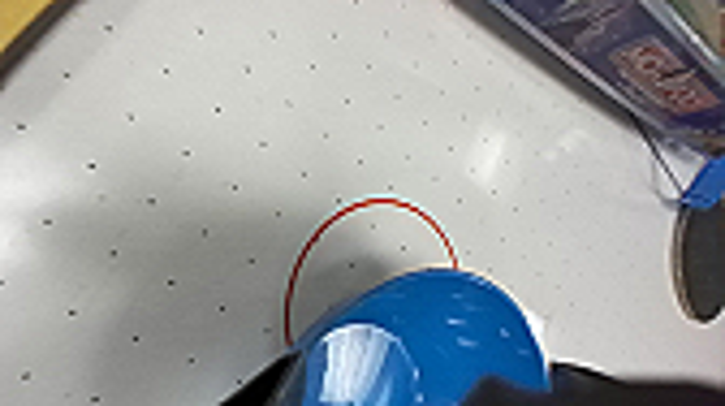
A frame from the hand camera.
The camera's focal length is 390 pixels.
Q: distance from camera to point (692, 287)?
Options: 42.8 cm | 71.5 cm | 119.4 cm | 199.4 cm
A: 42.8 cm
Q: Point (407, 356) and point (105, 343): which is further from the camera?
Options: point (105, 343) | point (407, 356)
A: point (407, 356)
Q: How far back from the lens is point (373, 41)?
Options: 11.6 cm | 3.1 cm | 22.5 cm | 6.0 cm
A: 22.5 cm
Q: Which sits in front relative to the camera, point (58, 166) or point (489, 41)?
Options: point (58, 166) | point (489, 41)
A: point (58, 166)
